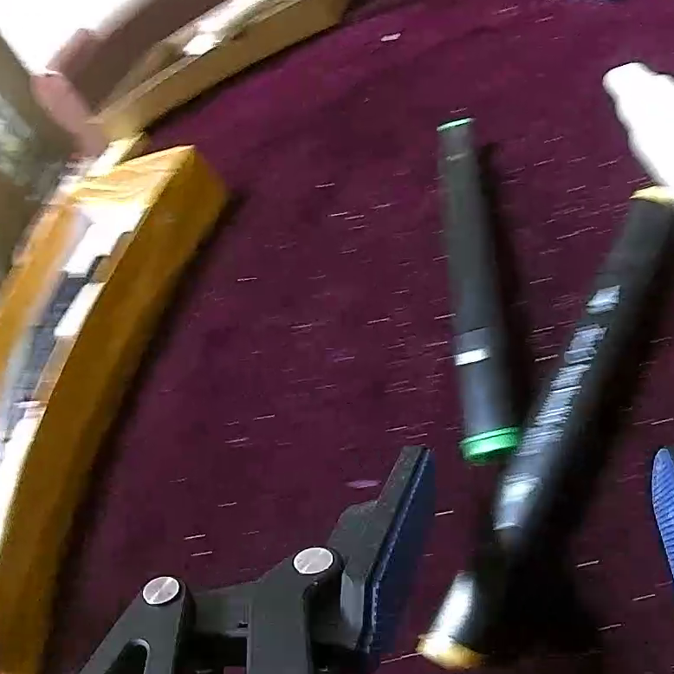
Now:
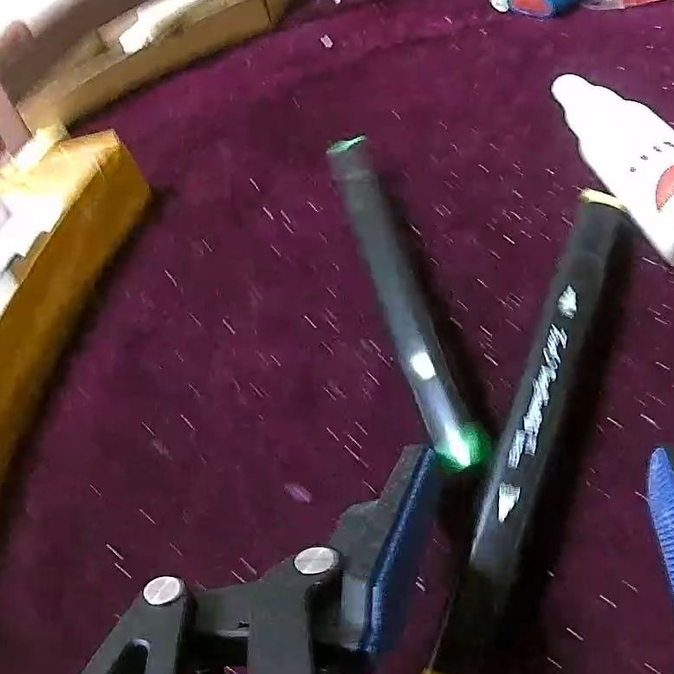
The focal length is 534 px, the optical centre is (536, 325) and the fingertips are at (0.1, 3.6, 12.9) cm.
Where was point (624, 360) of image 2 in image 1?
[669, 358]
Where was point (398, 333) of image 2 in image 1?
[455, 332]
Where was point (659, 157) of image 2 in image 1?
out of view
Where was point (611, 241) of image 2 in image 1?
[660, 236]
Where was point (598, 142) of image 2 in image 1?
[652, 134]
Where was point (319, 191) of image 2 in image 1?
[386, 190]
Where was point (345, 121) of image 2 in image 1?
[409, 118]
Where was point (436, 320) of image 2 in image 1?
[493, 319]
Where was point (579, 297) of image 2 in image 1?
[621, 296]
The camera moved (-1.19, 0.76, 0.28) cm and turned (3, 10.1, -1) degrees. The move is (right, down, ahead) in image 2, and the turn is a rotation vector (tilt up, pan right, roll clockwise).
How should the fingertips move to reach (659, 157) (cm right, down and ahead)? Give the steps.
Same point in image 1: out of view, so can't triangulate
Estimated depth: about 15.3 cm
Right of the camera: about 3.7 cm
Down from the camera: about -5.1 cm
From the fingertips = (right, down, depth) - fingertips = (3.7, -5.1, 15.3) - (0.1, 3.6, 12.9) = (3.6, -8.7, 2.4) cm
Between the fingers? no
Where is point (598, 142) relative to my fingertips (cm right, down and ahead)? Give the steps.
Same point in image 1: (652, 134)
Lens distortion: too large to triangulate
Estimated depth: about 17.0 cm
Right of the camera: about 2.1 cm
Down from the camera: about -6.1 cm
From the fingertips = (right, down, depth) - fingertips = (2.1, -6.1, 17.0) - (0.1, 3.6, 12.9) = (2.0, -9.7, 4.1) cm
Between the fingers? no
